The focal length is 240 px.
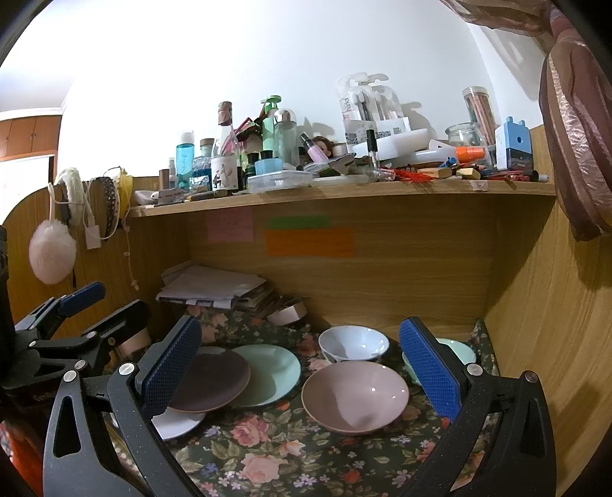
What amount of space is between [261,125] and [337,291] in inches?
15.55

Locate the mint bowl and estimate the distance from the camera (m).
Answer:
(461, 350), 0.353 m

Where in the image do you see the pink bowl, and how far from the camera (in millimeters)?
(354, 398), 332 millimeters

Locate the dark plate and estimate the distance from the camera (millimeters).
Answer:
(214, 382), 379 millimeters

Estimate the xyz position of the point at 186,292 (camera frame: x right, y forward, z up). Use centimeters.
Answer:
(-25.6, 48.5, -8.9)

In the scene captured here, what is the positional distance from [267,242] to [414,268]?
337 millimetres

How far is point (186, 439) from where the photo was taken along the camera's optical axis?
0.800ft

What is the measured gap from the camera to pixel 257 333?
47.2cm

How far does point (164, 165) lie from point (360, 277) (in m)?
0.676

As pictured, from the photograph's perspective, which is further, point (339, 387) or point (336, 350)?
point (336, 350)

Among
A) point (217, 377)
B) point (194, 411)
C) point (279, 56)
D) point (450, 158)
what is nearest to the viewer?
point (450, 158)

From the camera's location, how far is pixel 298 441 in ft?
0.850

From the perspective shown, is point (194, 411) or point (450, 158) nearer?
point (450, 158)

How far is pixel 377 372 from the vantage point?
34.5 cm

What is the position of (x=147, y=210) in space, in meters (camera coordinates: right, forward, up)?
(-0.294, 0.384, 0.083)

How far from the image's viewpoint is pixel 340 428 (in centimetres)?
27.3

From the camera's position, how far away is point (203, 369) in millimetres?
425

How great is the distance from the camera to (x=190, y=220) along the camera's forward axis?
2.042 feet

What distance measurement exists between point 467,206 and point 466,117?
0.634 feet

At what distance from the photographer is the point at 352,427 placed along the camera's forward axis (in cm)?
27.2
